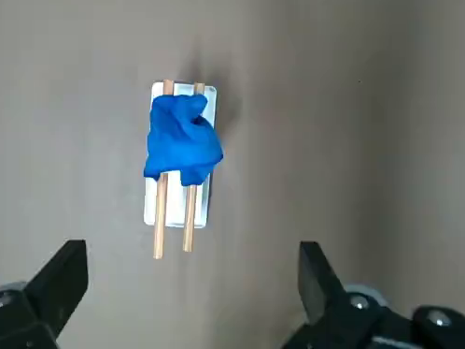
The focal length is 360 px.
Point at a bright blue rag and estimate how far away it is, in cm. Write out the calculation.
Pixel: (182, 140)
Endpoints: (149, 135), (219, 143)
Span in the image = sqrt((219 - 149)^2 + (143 - 135)^2) = 70 px
Physical span: about 8.6 cm
Depth = focal length * physical span / span in the image = 360 * 8.6 / 70 = 44.2 cm
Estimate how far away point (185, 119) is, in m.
0.429
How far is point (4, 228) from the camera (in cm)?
60.5
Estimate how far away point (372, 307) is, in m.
0.093
